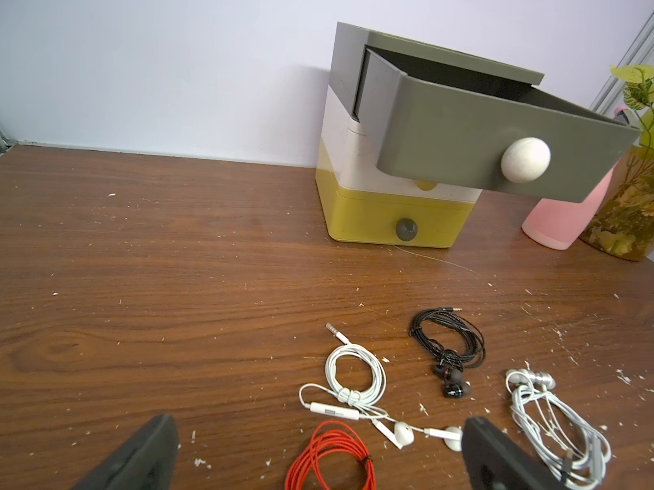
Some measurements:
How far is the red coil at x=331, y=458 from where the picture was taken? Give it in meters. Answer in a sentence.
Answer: It's roughly 0.183 metres from the lens.
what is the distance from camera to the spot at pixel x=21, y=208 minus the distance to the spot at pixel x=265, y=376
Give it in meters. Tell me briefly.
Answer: 0.104 metres more distance.
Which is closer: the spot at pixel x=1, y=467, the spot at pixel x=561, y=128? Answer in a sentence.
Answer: It's the spot at pixel x=1, y=467.
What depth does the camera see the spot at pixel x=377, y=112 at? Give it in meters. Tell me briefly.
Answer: Close to 0.234 metres.
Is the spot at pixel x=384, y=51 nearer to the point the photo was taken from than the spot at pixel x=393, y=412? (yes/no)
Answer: No
